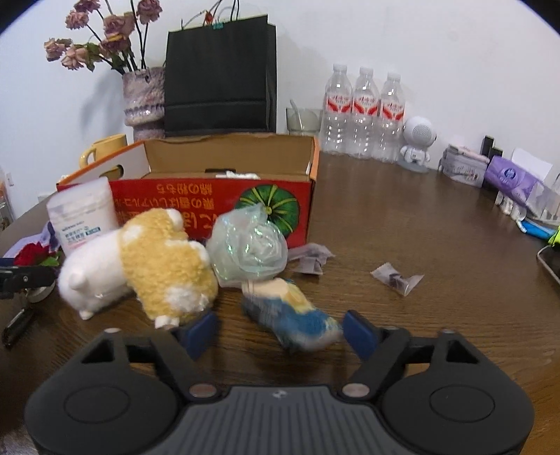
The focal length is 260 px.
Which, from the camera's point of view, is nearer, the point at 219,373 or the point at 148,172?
the point at 219,373

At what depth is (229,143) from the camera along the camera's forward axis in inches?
16.29

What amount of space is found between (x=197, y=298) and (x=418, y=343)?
0.127 meters

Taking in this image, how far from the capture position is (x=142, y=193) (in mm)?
232

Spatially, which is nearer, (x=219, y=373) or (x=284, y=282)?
(x=219, y=373)

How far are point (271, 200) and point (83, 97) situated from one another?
37.06 inches

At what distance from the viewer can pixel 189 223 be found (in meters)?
0.247

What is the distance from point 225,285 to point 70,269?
124mm

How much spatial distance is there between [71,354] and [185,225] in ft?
0.540

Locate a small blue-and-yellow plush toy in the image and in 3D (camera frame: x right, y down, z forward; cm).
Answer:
[297, 318], at (1.0, 3.8, 14.6)

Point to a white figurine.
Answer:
(416, 143)

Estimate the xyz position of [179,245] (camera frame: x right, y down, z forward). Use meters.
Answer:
(-0.066, -0.004, 0.162)

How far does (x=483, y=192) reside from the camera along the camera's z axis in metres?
0.473

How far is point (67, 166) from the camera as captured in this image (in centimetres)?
76.9

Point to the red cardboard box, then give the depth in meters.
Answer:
(210, 199), 0.227 meters

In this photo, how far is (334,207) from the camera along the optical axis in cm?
34.1

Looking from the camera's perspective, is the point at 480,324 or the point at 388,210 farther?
the point at 388,210

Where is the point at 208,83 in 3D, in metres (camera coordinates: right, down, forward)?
(-0.157, -0.370, 0.470)

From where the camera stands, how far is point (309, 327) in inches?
5.56

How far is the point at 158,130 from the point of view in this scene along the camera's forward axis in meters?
0.570
